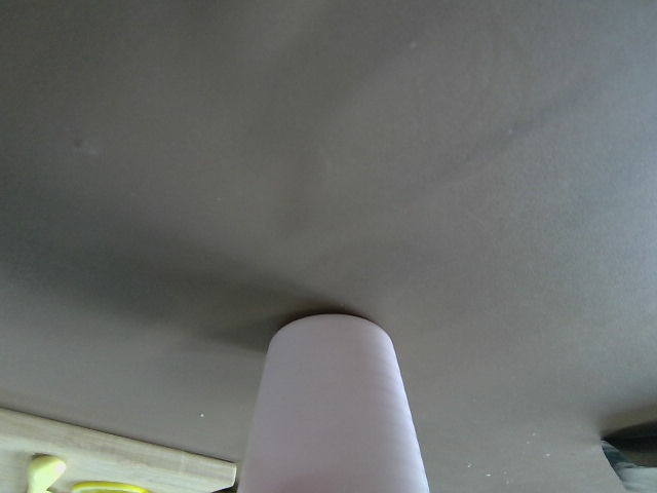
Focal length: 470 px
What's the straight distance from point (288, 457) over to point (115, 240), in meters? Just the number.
0.096
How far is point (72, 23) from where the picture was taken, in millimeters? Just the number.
108
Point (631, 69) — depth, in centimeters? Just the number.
11.7
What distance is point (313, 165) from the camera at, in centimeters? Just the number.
14.1
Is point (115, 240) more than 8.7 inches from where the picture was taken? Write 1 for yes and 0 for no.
0
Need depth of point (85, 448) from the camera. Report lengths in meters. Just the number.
0.313
